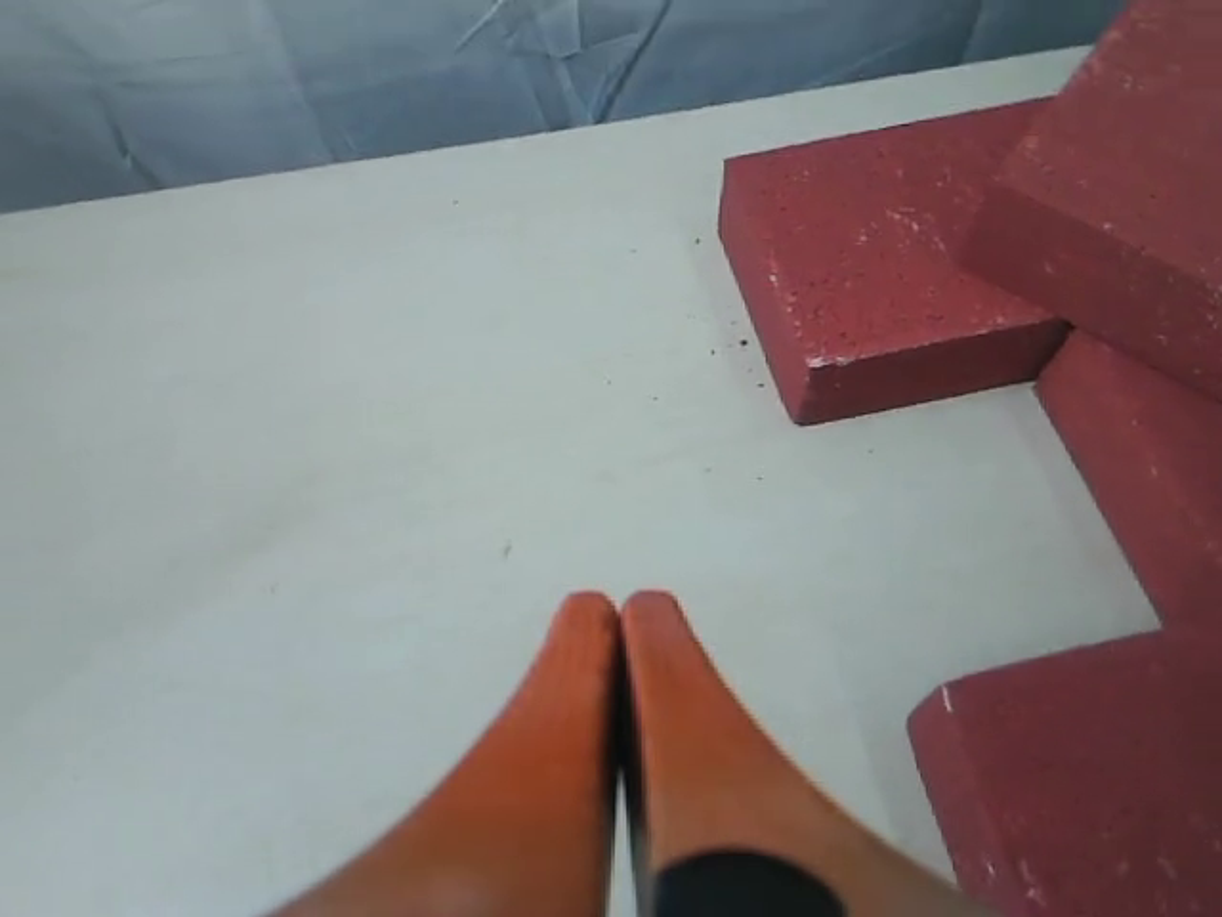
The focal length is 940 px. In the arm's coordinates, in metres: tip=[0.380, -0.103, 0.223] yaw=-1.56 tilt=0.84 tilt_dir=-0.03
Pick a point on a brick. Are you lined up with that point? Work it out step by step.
Brick: pixel (846, 228)
Going straight down, the gripper lands at: (584, 820)
Gap right in the picture ≈ 0.109 m
Gap up in the picture ≈ 0.230 m
Picture right, in the arm's axes = (cos(yaw), sin(yaw)) = (cos(-1.56), sin(-1.56)) = (0.011, -1.000)
Picture up, in the arm's axes = (-sin(yaw), cos(yaw)) = (1.000, 0.011)
Move = gap right * picture right + gap up * picture up = 0.109 * (0.011, -1.000) + 0.230 * (1.000, 0.011) = (0.231, -0.106) m
Goal = tip + move = (0.380, -0.103) + (0.231, -0.106) = (0.611, -0.209) m
Length of the move = sqrt(0.231^2 + (-0.106)^2) = 0.254 m
Lined up (within 0.02 m)? 0.254 >= 0.02, so no
